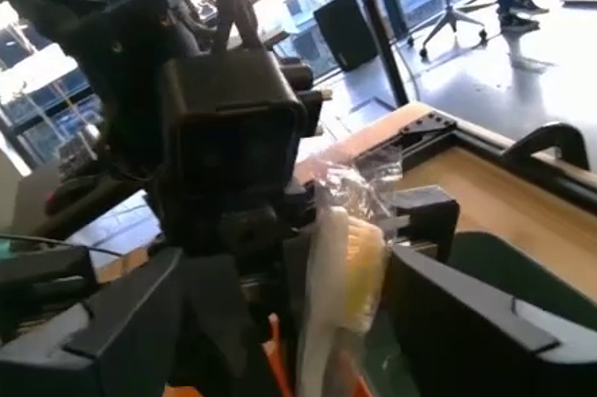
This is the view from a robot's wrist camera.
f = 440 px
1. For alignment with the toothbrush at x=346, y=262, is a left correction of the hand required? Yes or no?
No
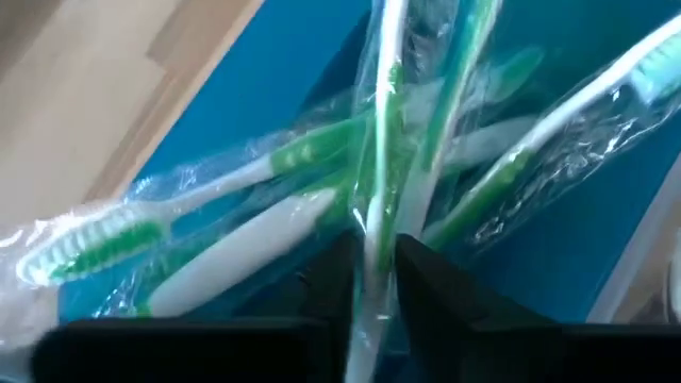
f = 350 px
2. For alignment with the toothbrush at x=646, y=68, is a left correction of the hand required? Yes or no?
No
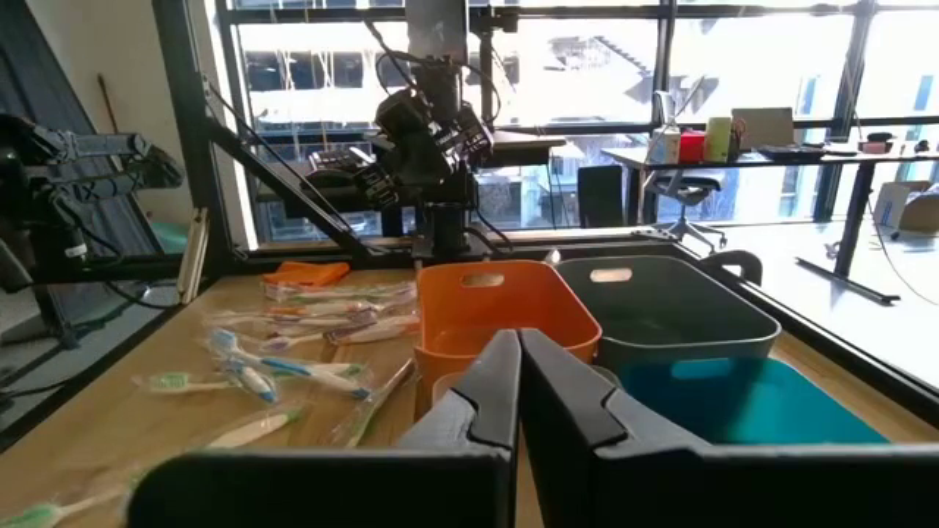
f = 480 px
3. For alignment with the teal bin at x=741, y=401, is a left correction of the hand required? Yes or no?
No
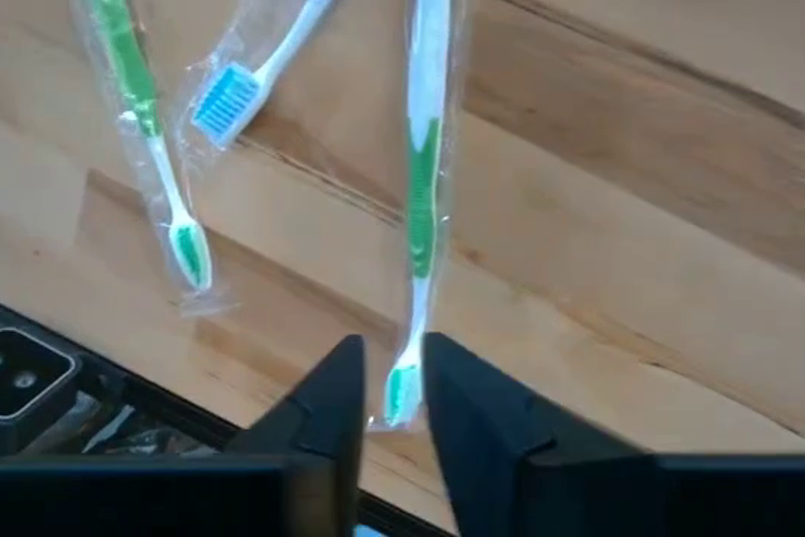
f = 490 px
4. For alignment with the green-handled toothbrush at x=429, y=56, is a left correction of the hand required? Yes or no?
No
